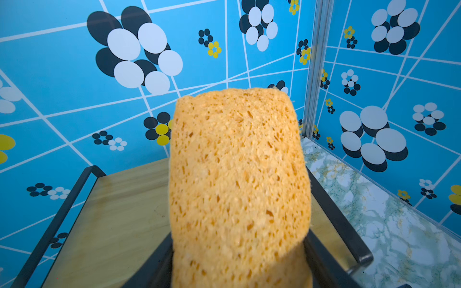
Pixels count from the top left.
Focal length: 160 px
How far is the tan sponge located at (237, 174) from the tool's pointing line, up or down, in the wrist camera image in cm?
Move 4.5 cm up.
